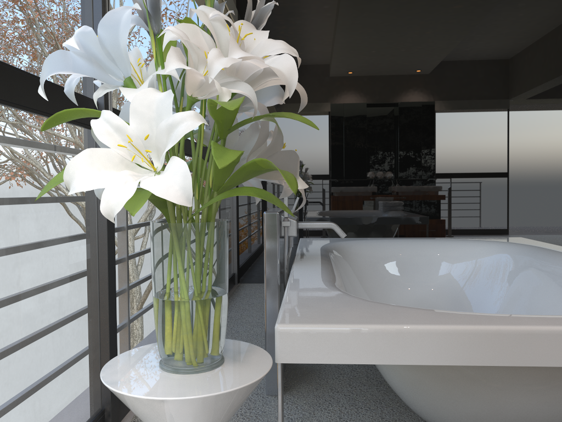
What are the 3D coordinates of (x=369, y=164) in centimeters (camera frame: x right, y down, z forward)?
(75, -36, 411)

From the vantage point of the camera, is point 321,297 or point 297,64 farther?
point 297,64

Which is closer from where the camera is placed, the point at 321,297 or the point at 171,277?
the point at 171,277

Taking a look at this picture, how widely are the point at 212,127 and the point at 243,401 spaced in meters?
0.52

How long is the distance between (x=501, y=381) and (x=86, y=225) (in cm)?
278

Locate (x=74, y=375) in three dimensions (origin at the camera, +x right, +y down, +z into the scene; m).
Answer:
(-0.83, 0.68, 1.95)

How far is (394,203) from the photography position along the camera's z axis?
4108mm

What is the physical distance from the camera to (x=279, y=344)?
1050 millimetres

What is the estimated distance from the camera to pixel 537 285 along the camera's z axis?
222cm

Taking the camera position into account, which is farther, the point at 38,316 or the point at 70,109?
the point at 38,316

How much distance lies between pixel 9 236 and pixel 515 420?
1.90 metres

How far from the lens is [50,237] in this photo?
2058 millimetres

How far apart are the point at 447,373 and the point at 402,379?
177 millimetres

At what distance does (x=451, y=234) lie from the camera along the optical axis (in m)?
4.09

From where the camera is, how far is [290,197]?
4.17 m

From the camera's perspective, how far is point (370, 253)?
9.00 feet

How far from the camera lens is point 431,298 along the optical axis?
2684 mm

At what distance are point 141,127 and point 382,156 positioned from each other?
11.6ft

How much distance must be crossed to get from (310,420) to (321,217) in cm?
256

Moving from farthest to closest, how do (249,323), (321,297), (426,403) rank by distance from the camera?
(249,323) → (426,403) → (321,297)

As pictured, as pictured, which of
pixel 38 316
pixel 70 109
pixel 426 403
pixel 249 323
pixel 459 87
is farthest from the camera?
pixel 459 87

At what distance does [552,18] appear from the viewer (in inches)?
157

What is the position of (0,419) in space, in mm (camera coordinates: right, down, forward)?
(-1045, 793, 1811)
